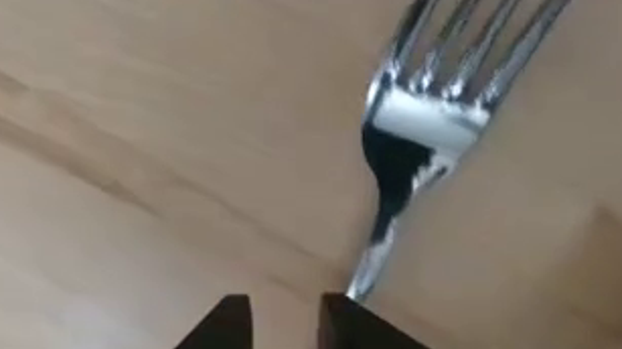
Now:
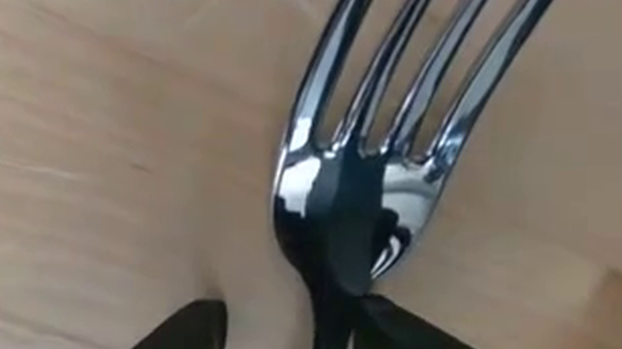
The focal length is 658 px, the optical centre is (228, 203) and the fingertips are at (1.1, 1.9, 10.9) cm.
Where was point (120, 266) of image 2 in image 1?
[251, 146]
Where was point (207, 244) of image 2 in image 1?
[314, 133]
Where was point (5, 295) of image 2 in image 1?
[171, 156]
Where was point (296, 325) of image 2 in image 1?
[364, 205]
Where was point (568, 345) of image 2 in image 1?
[563, 264]
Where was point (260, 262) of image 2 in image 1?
[348, 153]
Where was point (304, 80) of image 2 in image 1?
[397, 34]
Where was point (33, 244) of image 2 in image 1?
[197, 123]
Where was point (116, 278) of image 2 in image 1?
[246, 155]
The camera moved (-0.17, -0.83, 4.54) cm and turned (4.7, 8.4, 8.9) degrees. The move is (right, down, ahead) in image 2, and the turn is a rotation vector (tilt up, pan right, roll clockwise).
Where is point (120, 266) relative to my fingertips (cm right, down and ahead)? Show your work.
Match in image 1: (251, 146)
Lens distortion: small
With the camera's turn undone = (251, 146) rotated by (-4.7, -8.4, -8.9) degrees = (150, 204)
Disparity in y = 204 - 266 = -62 px
Pixels from centre = 204 - 203 = 1 px
Depth = (focal length × move down - pixels from centre × move ahead) / disparity = (658 × (-0.83) - 1 × 4.54) / (-62) = (-546.14 - 4.54) / (-62) = -550.68 / (-62) = 8.9 cm
Right of the camera = (x - centre x) × depth / focal length = (120 - 228) × 8.9 / 658 = -1.5 cm
Down from the camera = (y - centre y) × depth / focal length = (266 - 203) × 8.9 / 658 = 0.9 cm
Offset = (right, down, depth) - fingertips = (-1.5, 0.9, 8.9) - (1.1, 1.9, 10.9) = (-2.6, -1.0, -2.0) cm
Would the fingertips close on that exact spot? maybe
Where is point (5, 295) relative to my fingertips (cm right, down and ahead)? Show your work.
Match in image 1: (171, 156)
Lens distortion: small
With the camera's turn undone = (171, 156) rotated by (-4.7, -8.4, -8.9) degrees = (70, 227)
Disparity in y = 227 - 295 = -68 px
Pixels from centre = 227 - 203 = 24 px
Depth = (focal length × move down - pixels from centre × move ahead) / disparity = (658 × (-0.83) - 24 × 4.54) / (-68) = (-546.14 - 108.96) / (-68) = -655.1 / (-68) = 9.6 cm
Right of the camera = (x - centre x) × depth / focal length = (5 - 228) × 9.6 / 658 = -3.3 cm
Down from the camera = (y - centre y) × depth / focal length = (295 - 203) × 9.6 / 658 = 1.3 cm
Offset = (right, down, depth) - fingertips = (-3.3, 1.3, 9.6) - (1.1, 1.9, 10.9) = (-4.4, -0.6, -1.3) cm
Would the fingertips close on that exact spot? maybe
